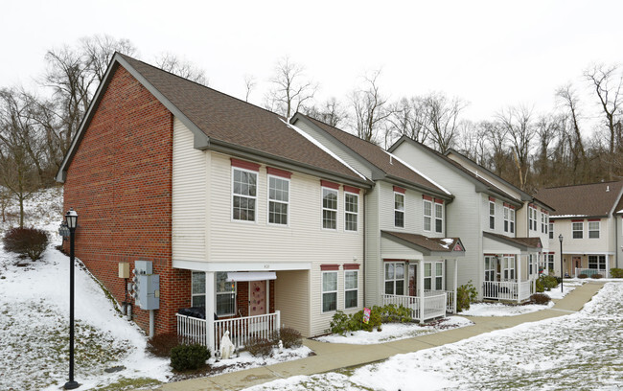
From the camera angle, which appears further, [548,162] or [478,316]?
[548,162]

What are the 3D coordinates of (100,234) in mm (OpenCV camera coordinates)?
(-7599, 1396, 15844)

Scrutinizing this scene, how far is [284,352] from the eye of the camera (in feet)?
40.8

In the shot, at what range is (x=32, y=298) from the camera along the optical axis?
13.8 m

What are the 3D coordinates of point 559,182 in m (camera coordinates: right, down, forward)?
(32.93, -1.72, 58.56)

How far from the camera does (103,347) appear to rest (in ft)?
40.6

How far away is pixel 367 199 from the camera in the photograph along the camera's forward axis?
18.8 m

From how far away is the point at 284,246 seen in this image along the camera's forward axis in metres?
14.4

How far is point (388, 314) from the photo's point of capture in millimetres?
17406

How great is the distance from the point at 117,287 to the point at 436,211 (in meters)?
16.1

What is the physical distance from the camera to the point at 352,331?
15.8 metres

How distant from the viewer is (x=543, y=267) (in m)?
36.6

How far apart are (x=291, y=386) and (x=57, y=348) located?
673cm

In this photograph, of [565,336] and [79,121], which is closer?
[565,336]

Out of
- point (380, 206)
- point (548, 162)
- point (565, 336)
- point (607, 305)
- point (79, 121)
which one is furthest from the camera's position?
point (548, 162)

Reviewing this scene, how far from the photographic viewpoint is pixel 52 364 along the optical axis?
35.7ft

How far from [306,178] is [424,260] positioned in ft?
22.3

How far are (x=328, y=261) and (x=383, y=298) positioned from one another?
3.35 meters

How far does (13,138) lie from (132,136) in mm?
21452

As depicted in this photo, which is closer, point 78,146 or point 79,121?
point 78,146

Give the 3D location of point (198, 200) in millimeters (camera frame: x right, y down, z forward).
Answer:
(-3111, 146, 12172)

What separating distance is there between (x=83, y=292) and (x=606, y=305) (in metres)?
24.0

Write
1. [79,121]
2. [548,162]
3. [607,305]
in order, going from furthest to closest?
[548,162] > [79,121] > [607,305]
